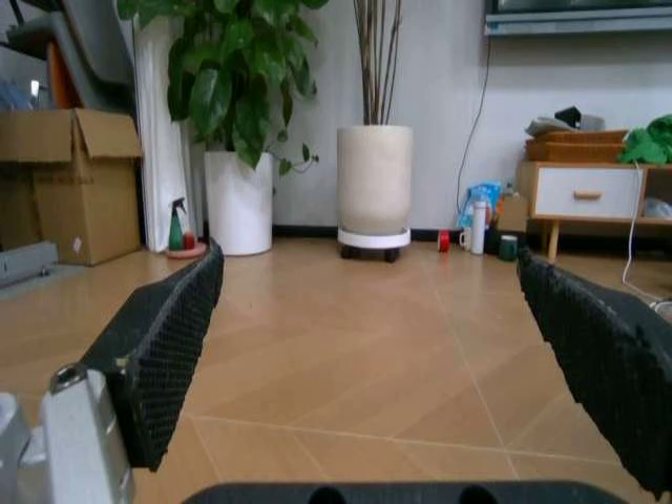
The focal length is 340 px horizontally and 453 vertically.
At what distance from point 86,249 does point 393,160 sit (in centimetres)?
149.7

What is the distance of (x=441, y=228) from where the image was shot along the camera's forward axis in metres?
2.173

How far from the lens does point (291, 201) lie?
7.545ft

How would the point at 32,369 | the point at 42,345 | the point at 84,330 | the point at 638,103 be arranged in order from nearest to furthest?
the point at 32,369, the point at 42,345, the point at 84,330, the point at 638,103

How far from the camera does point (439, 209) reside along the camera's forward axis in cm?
215.9

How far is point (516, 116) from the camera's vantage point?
201.7 centimetres

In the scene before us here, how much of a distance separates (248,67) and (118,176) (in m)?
0.810

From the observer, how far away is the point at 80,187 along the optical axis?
5.079ft

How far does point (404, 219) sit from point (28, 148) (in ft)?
5.750

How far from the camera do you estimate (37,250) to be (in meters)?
1.437

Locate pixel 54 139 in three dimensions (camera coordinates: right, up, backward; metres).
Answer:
(-1.230, 0.388, -1.492)

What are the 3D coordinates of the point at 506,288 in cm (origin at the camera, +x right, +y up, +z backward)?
(72.0, -9.9, -140.4)

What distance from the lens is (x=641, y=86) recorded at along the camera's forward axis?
6.219 ft

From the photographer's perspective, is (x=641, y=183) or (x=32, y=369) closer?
(x=32, y=369)

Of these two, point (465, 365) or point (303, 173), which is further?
point (303, 173)

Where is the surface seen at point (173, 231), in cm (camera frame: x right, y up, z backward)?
(-83.5, 9.7, -178.9)

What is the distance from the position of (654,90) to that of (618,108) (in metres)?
0.177

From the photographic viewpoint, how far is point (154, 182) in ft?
5.980

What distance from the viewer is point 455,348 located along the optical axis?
954mm

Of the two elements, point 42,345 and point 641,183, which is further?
point 641,183

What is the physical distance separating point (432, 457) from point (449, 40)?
193.6cm

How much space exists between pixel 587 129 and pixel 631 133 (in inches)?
10.42

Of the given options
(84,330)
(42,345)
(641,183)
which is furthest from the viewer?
(641,183)
